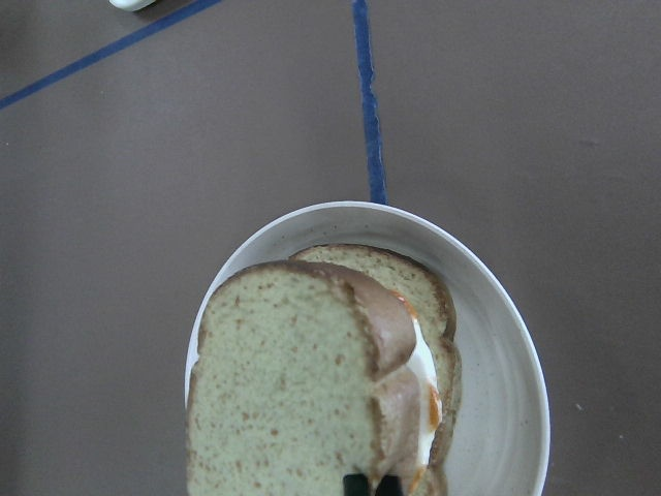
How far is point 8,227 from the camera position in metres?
0.44

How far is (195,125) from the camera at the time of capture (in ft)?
1.12

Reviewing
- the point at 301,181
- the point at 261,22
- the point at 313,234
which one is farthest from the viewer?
the point at 261,22

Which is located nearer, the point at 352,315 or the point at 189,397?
the point at 352,315

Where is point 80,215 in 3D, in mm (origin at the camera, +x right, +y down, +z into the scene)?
(-208, -26, 394)

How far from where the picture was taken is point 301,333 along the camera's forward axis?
14.9 cm

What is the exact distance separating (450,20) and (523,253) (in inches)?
5.26

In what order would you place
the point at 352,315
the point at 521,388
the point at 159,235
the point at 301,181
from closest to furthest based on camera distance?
1. the point at 352,315
2. the point at 521,388
3. the point at 301,181
4. the point at 159,235

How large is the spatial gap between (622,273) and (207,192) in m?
0.25

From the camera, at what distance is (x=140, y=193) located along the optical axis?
0.36 meters

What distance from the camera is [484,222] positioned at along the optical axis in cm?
24.4

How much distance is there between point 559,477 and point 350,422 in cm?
13.7

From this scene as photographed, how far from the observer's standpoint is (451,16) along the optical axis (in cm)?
26.1

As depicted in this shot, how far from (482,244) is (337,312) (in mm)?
126

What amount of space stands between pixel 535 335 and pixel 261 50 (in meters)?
0.24

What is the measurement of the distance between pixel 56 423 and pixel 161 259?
0.559 ft

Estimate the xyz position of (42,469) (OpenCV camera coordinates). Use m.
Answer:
(-0.236, 0.182, 0.388)

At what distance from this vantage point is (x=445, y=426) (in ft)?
0.74

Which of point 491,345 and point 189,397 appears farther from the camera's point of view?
point 491,345

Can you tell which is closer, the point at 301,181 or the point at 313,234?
the point at 313,234

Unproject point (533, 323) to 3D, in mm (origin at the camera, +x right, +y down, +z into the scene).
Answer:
(97, 37, 229)

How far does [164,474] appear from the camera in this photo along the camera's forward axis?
32.7cm

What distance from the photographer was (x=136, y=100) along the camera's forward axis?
0.37 metres
